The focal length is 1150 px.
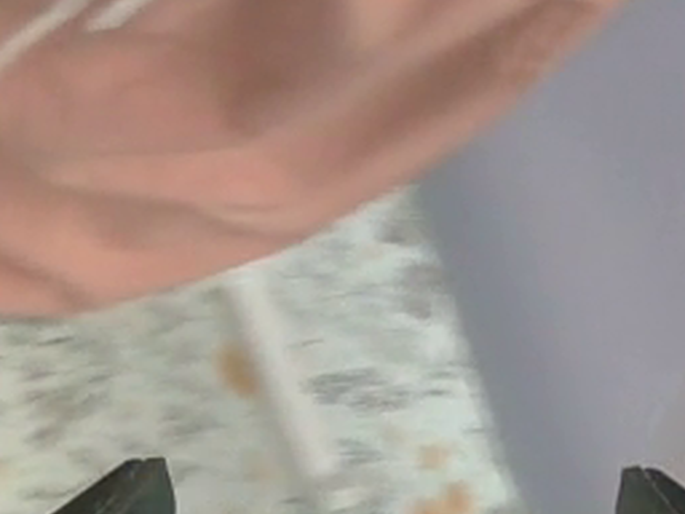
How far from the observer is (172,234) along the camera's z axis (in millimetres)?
597

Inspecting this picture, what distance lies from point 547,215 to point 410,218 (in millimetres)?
116

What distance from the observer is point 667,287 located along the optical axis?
35.09 inches

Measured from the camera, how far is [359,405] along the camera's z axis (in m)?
0.812

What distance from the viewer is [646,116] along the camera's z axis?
90.7cm

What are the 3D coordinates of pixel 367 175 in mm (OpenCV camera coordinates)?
(14, -39, 572)

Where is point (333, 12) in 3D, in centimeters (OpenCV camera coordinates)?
(-0.3, -9.4, 45.3)

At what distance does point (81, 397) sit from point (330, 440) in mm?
191

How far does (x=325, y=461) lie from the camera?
732mm

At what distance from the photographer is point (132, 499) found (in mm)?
129

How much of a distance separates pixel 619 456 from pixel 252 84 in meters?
0.549

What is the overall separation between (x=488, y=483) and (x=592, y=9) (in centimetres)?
46.2

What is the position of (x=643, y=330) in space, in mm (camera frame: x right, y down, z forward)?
(242, 59, 904)

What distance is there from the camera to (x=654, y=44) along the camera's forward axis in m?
0.904

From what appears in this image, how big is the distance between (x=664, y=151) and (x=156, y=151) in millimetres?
502

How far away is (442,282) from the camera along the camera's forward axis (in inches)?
37.56

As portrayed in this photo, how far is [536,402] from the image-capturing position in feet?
3.170

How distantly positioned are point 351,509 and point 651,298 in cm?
30.9
